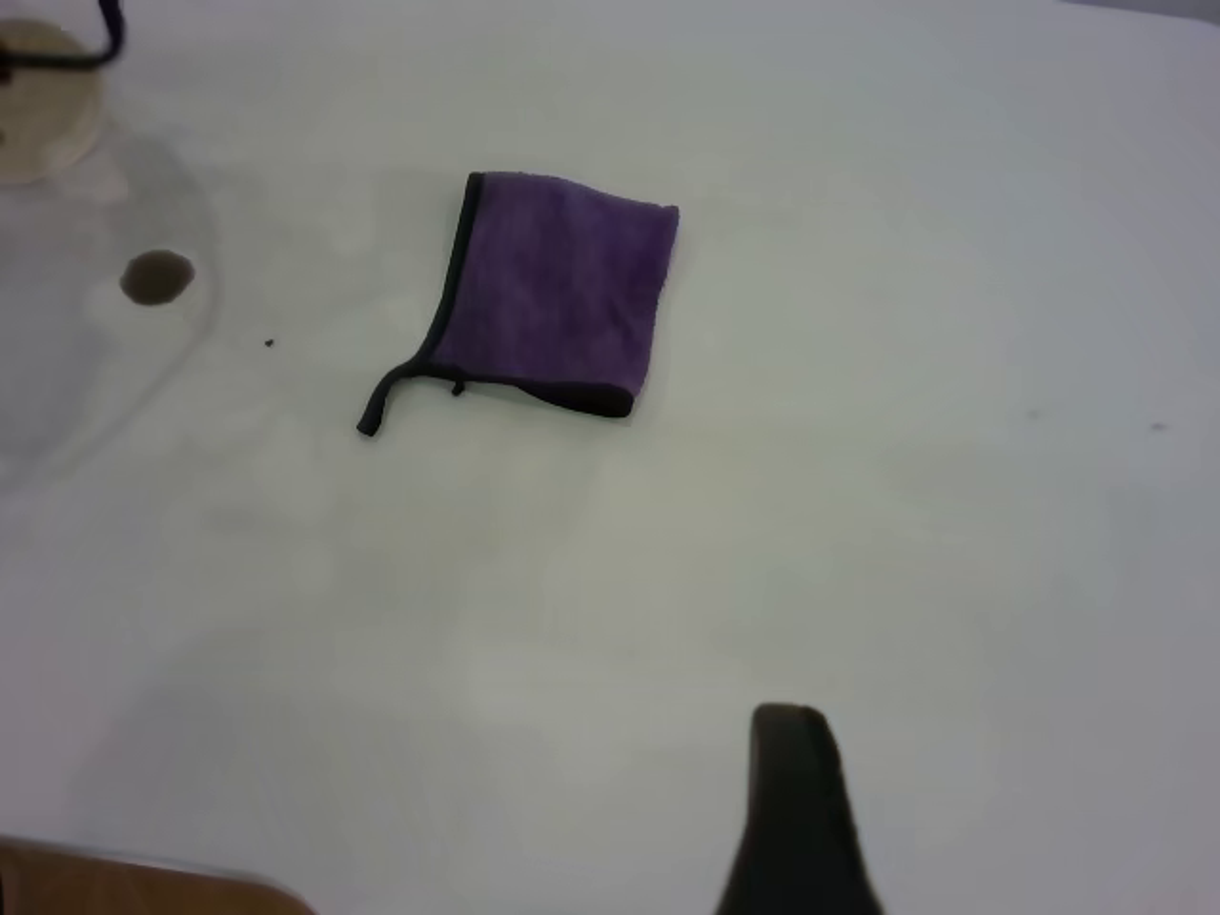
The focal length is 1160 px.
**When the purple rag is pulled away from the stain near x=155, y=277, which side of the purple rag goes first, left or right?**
right

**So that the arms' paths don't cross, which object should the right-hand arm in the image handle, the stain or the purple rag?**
the purple rag

